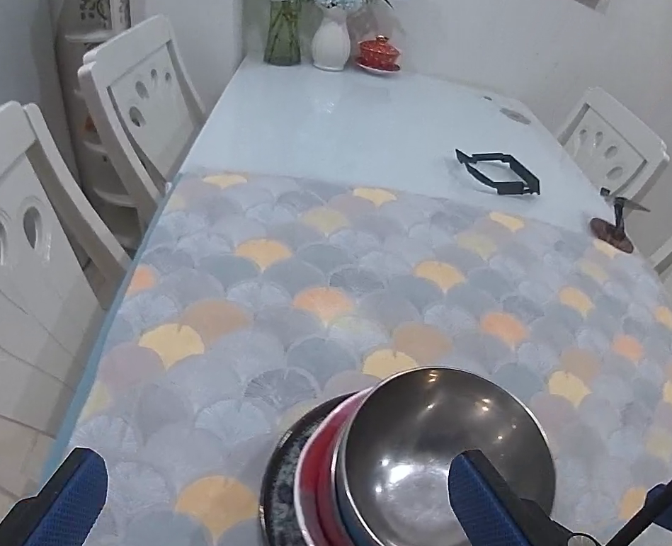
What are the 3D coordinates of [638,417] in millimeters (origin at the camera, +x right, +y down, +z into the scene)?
(339, 140, 374)

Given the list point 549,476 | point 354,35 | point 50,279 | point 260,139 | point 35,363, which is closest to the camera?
point 549,476

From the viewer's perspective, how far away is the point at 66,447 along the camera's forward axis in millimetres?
260

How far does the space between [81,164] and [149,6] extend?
0.586 m

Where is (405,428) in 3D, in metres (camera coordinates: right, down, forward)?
(0.037, 0.078, 0.211)

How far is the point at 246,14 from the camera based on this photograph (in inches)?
36.96

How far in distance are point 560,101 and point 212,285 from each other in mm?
1217

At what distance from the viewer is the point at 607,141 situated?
2.856ft

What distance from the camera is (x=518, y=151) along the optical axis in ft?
2.718

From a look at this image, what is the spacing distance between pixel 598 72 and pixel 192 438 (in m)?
1.400

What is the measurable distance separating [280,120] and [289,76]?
265 mm

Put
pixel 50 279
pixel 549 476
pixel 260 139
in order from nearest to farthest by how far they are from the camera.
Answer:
pixel 549 476, pixel 50 279, pixel 260 139

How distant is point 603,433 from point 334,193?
1.377 ft

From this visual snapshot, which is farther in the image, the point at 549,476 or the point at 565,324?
the point at 565,324

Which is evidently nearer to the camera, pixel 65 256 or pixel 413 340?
pixel 413 340

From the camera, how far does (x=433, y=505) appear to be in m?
0.187

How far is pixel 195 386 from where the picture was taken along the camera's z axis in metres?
0.323

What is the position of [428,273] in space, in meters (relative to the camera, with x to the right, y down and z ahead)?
(0.102, -0.001, 0.470)

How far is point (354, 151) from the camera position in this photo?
2.208 ft

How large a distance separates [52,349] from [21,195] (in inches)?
7.06

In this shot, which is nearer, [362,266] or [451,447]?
[451,447]

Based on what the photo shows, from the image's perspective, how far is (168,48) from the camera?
2.495 ft

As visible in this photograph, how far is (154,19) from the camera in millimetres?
673
